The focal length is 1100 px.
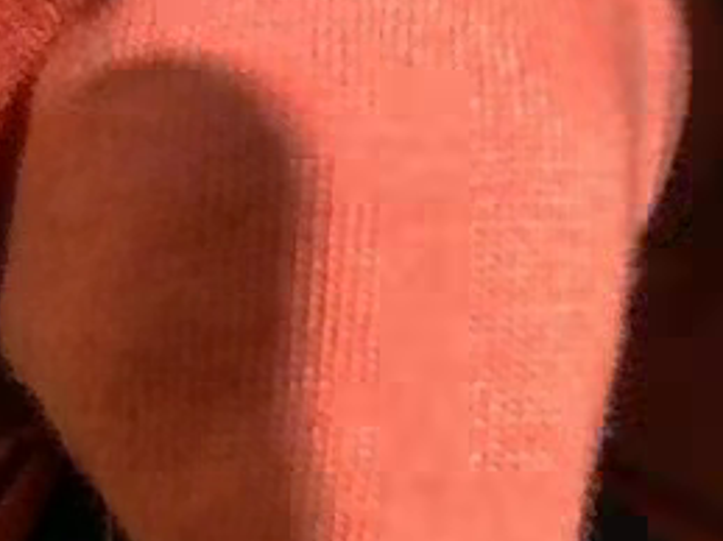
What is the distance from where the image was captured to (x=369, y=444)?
57mm

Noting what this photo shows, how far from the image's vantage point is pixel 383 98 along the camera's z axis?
0.188ft

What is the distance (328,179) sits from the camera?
0.184 feet

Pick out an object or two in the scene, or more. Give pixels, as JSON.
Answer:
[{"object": "cloth", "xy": [230, 224]}]

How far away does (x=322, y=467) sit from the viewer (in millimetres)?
56

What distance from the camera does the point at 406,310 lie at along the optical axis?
0.057 meters

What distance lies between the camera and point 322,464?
5.6 centimetres
